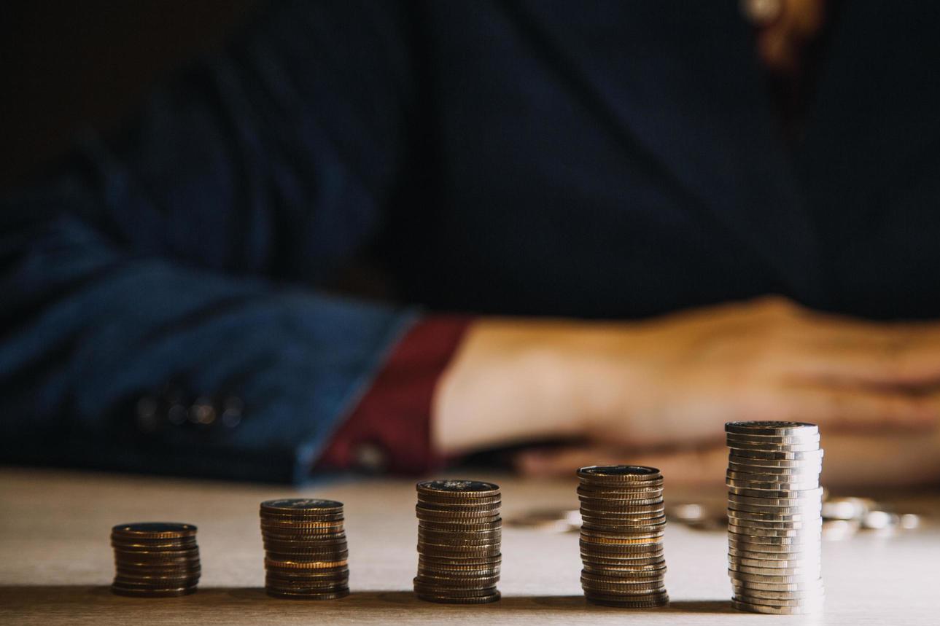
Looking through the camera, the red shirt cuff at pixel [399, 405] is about 62.0 cm away.
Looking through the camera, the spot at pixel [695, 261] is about 76.0 cm away.
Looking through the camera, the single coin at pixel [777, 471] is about 42.9 cm away.
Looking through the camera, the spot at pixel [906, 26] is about 75.0 cm away.
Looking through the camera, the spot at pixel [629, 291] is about 77.2 cm away.
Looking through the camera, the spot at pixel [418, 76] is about 80.4 cm away.
